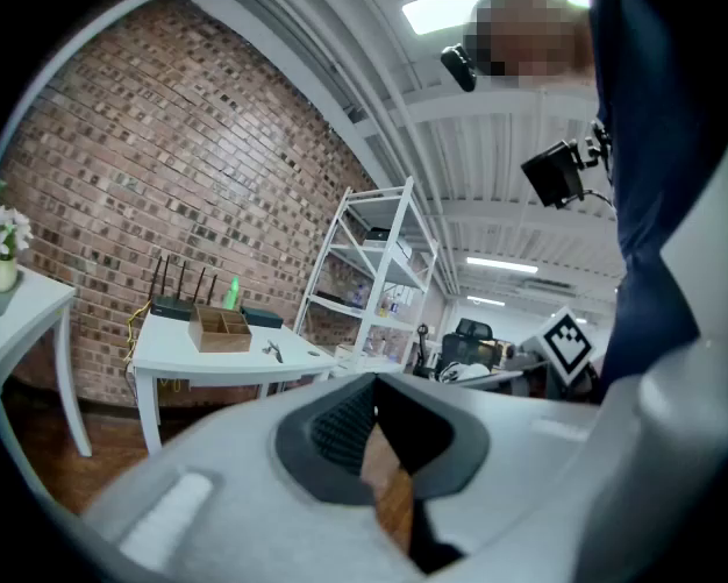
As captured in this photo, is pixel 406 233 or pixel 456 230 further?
pixel 456 230

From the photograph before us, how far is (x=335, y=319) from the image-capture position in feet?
5.412

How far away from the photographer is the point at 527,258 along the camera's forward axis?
2758 millimetres

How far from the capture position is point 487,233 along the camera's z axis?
2.639 m

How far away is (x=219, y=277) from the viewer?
2.663 ft

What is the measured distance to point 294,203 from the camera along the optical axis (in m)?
1.077

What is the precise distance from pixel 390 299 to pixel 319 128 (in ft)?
4.743

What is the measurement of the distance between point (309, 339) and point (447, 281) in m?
3.918

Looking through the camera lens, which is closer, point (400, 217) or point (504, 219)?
point (400, 217)

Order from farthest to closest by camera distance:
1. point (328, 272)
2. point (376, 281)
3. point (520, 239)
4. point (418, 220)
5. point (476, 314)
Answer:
point (476, 314)
point (520, 239)
point (328, 272)
point (418, 220)
point (376, 281)

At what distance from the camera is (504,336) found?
4.001 meters

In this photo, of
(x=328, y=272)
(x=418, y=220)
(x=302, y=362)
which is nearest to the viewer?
(x=302, y=362)

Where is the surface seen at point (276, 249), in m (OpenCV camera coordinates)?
(-0.575, -0.272, 1.059)

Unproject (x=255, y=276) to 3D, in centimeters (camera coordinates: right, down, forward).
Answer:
(-67.4, -9.1, 98.4)

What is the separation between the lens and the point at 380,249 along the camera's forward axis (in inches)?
41.92

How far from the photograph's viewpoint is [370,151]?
1.498 m

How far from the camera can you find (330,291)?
5.035 feet

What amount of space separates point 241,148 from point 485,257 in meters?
4.268

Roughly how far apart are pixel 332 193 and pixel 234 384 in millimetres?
1393

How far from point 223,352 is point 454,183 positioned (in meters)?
2.749

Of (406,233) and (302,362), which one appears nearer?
(302,362)

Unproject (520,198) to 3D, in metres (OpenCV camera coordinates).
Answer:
(2.020, -1.196, 1.619)

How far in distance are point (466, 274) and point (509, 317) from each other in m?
1.805
